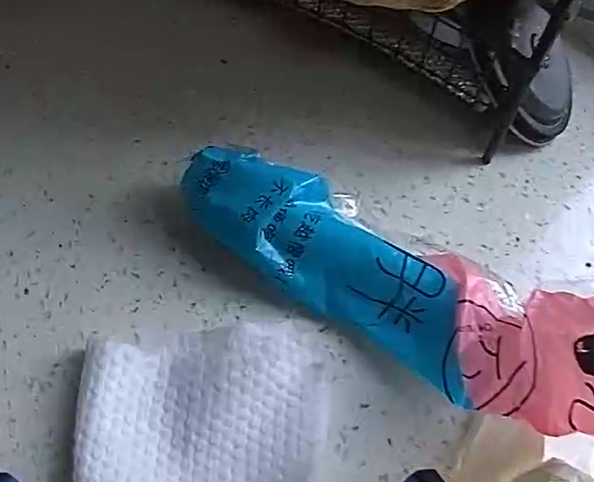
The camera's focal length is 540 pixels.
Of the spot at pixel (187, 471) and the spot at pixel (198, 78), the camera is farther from the spot at pixel (198, 78).
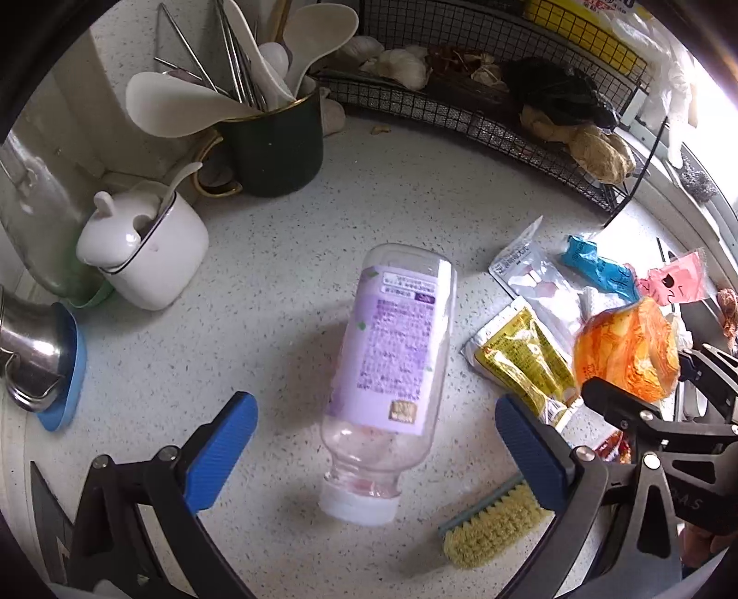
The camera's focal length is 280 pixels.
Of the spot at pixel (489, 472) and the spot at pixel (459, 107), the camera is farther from the spot at pixel (459, 107).
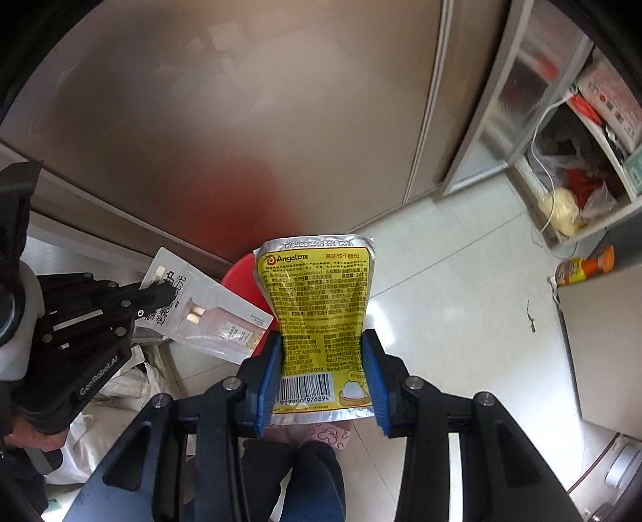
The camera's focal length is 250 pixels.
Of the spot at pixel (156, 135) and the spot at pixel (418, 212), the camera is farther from the spot at pixel (418, 212).
